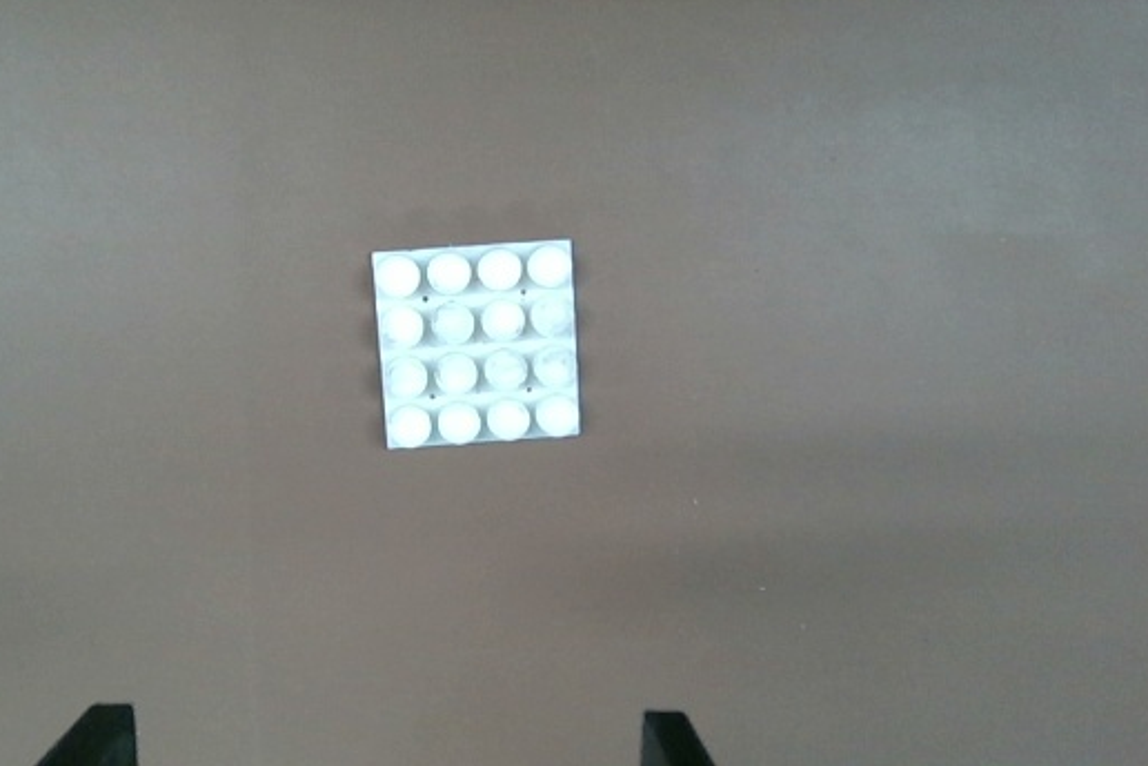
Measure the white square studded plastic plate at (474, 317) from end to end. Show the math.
True span ≈ 12.5 cm
Edge pixels: (382, 350), (575, 337)
Span in the image = sqrt((575 - 382)^2 + (350 - 337)^2) = 193 px
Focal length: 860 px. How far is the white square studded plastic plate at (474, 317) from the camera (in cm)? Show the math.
Distance = focal length * true span / span in the image = 860 * 12.5 / 193 = 55.7 cm
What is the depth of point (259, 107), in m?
0.534
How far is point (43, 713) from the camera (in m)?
0.588
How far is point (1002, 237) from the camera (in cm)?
56.1
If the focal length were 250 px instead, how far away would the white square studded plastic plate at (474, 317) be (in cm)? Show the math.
Distance = focal length * true span / span in the image = 250 * 12.5 / 193 = 16.2 cm
